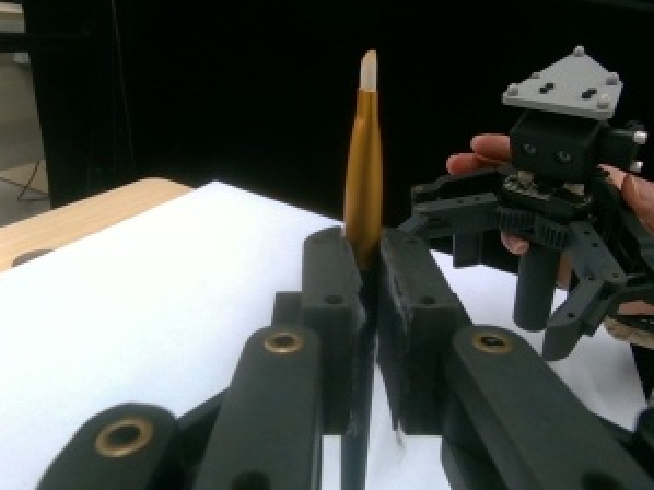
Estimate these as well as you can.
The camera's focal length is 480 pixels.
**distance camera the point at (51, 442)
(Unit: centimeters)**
25.1 cm

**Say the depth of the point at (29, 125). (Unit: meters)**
1.556 m

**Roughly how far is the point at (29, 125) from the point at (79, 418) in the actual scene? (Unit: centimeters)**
163.2 cm

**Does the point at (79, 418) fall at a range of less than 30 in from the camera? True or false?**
true

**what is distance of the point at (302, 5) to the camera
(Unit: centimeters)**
115.1 cm

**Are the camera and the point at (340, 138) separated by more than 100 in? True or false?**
false

